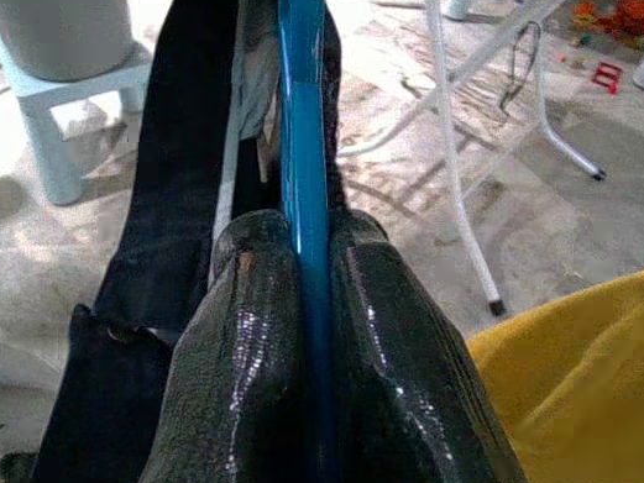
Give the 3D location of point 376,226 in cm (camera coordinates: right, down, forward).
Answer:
(0.9, -0.3, 8.8)

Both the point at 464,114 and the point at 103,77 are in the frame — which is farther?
the point at 464,114

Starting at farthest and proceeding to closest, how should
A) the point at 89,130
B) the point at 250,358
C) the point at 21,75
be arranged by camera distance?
1. the point at 89,130
2. the point at 21,75
3. the point at 250,358

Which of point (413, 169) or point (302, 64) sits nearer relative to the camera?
point (302, 64)

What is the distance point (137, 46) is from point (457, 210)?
2.474 ft

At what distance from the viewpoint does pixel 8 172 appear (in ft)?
3.780

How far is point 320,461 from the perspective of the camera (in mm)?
70

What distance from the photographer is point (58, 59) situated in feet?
2.941

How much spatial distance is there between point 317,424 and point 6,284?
1.107 metres

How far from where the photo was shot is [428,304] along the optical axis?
0.223ft

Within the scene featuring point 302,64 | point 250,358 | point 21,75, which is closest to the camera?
point 250,358

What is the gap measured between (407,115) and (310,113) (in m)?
0.967

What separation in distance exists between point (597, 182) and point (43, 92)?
1.272 m

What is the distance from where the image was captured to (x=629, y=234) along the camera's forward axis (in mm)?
1175

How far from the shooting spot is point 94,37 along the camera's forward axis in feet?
2.986

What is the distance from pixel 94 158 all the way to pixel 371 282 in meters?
1.275

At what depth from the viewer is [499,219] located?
117.2cm

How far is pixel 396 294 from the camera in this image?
2.63 inches

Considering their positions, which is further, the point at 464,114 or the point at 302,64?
the point at 464,114

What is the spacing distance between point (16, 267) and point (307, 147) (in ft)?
3.632

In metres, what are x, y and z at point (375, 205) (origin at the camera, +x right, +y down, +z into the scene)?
(0.121, -0.084, 1.169)

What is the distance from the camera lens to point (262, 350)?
0.199ft

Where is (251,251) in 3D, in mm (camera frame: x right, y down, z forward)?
(-11, 1, 75)
